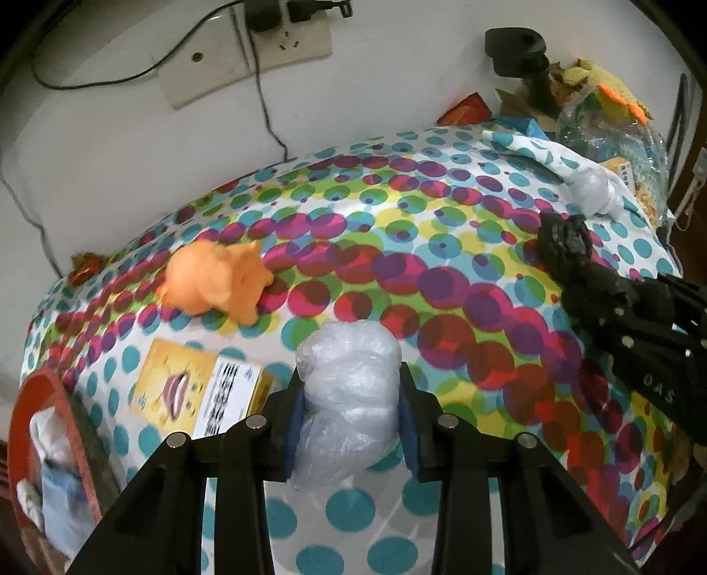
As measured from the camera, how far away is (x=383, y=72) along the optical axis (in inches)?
8.87

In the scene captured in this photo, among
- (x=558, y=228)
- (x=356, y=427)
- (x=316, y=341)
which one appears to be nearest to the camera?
(x=356, y=427)

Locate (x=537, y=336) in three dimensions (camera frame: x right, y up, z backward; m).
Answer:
(0.114, -0.022, -0.138)

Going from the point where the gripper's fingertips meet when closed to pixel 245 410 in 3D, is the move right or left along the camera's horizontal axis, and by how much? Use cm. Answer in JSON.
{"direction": "left", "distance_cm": 4.8}

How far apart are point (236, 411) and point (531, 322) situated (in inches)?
6.81

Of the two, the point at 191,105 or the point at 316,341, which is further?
the point at 191,105

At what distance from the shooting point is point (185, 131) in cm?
20.3

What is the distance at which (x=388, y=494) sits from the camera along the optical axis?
0.351 feet

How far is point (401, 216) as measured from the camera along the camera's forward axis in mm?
206

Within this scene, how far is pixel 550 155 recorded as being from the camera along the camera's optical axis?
20.0cm

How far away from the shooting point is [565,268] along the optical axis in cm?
13.9

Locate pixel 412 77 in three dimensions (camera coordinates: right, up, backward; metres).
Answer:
(0.072, 0.264, -0.237)

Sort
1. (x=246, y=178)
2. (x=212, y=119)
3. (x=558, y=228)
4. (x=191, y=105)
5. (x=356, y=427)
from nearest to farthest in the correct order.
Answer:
(x=356, y=427), (x=558, y=228), (x=191, y=105), (x=212, y=119), (x=246, y=178)

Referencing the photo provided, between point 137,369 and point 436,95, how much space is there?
1.417 feet

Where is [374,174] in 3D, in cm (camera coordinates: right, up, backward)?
(2.2, 12.1, -24.3)

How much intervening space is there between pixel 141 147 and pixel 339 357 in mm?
299

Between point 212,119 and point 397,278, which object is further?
point 212,119

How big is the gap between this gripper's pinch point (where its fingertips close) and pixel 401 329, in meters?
0.041

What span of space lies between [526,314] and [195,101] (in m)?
0.338

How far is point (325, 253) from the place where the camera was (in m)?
0.194

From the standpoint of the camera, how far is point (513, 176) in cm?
22.4

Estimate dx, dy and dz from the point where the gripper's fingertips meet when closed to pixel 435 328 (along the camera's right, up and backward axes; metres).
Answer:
(0.048, 0.018, -0.021)

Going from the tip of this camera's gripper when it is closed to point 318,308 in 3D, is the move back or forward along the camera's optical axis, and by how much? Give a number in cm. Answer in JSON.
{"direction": "forward", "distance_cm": 3.9}

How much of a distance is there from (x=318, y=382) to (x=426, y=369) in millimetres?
69

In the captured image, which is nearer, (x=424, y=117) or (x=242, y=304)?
(x=242, y=304)

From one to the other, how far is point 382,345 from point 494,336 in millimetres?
78

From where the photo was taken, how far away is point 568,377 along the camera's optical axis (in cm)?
12.0
